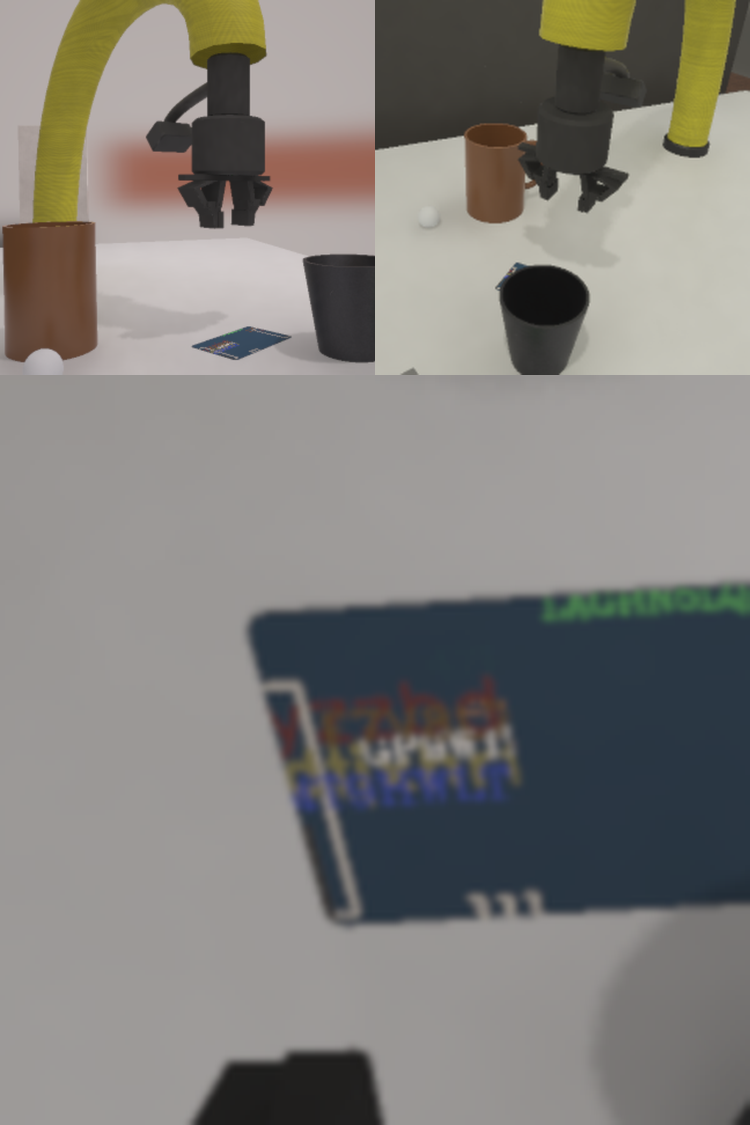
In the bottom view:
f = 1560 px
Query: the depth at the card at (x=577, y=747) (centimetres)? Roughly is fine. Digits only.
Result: 23
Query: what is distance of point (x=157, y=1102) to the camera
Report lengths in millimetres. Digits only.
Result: 280
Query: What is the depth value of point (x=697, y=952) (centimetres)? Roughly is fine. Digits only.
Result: 24
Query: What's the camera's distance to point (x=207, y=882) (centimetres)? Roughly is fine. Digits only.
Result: 25
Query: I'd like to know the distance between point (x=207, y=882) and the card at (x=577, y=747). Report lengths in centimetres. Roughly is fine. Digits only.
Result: 6
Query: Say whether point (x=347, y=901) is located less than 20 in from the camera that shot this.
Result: Yes
